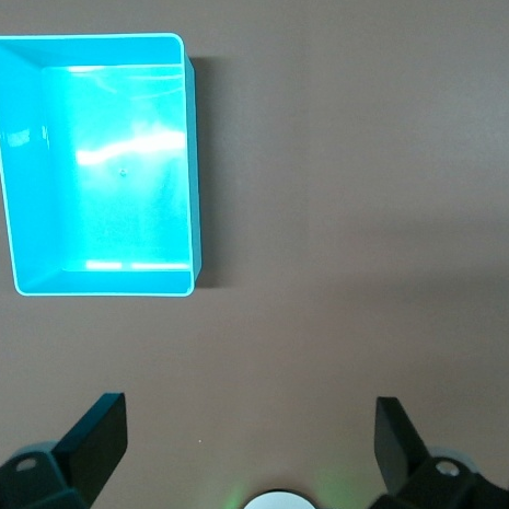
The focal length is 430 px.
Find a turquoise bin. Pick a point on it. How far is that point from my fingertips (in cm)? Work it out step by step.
Where the fingertips would meet: pixel (251, 421), depth ≈ 16.4 cm
Turquoise bin: pixel (95, 119), depth ≈ 61.1 cm
Forward = object depth − fingertip depth = 61.1 − 16.4 = 44.7 cm
Right of the fingertips ≈ -25.4 cm
Down from the fingertips ≈ -26.6 cm
Straight-line distance = √(forward² + right² + down²) = √(44.7² + (-25.4)² + (-26.6)²) = 57.9 cm
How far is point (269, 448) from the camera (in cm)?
70.7
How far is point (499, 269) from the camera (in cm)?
64.1
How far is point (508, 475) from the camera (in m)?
0.709
